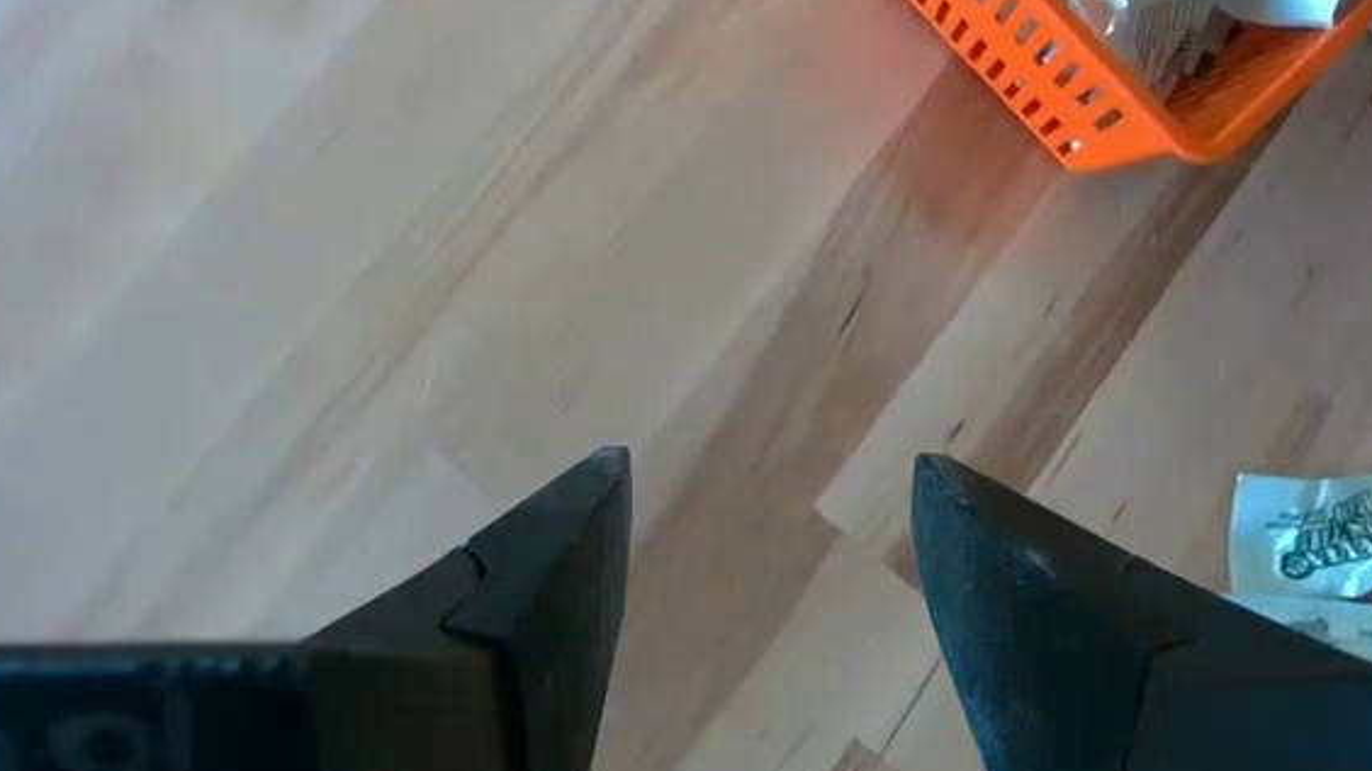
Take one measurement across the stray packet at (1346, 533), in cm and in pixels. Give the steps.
Physical span ≈ 3.2 cm
Opposite edges: (1346, 477), (1346, 597)
Apparent span = 597 - 477 = 120 px
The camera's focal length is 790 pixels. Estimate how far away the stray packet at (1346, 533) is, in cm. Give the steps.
Distance from the camera = focal length × physical span / apparent span = 790 × 3.2 / 120 = 21.1 cm
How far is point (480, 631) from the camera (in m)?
0.06
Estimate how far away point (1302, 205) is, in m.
0.23
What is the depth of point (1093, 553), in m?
0.08
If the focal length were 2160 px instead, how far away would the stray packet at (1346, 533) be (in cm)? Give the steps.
Distance from the camera = focal length × physical span / apparent span = 2160 × 3.2 / 120 = 57.6 cm
